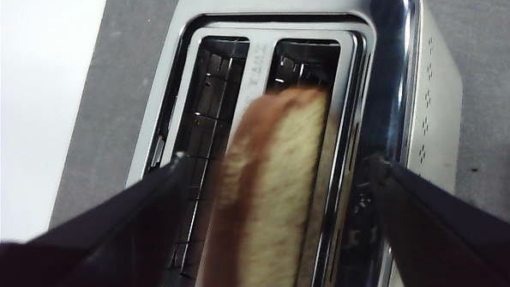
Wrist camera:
How far forward of the tool tip is the toaster, along the tool axis (millimeters)? A rough figure will do. 75 mm forward.
What two moves in the plane normal to the approach direction would put the TCP in line with the toaster (millimeters)? A rough figure will do. Roughly 24 mm right and 38 mm up.
I want to touch the bread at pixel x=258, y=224. How should I move, in my own frame (millimeters)? A rough figure will do. About 8 mm left, 19 mm down and 7 mm back.
